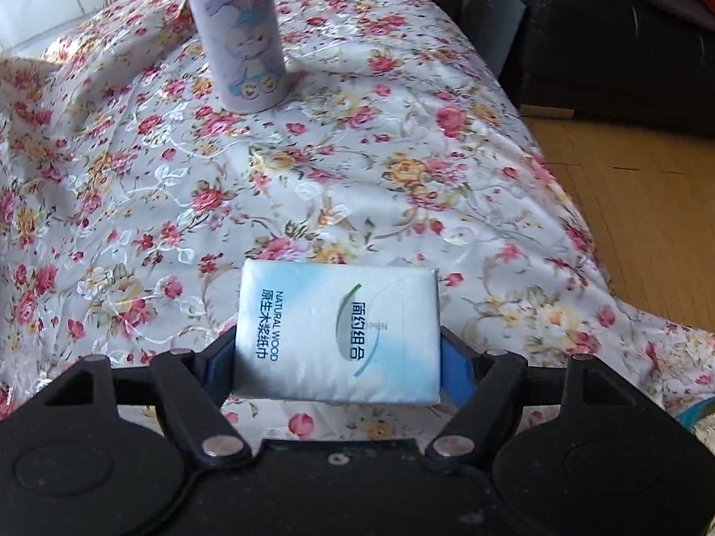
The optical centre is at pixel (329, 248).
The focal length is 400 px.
camera frame is x right, y down, z forward. where is the white tissue packet, in mm?
=> (-6, 30, 124)
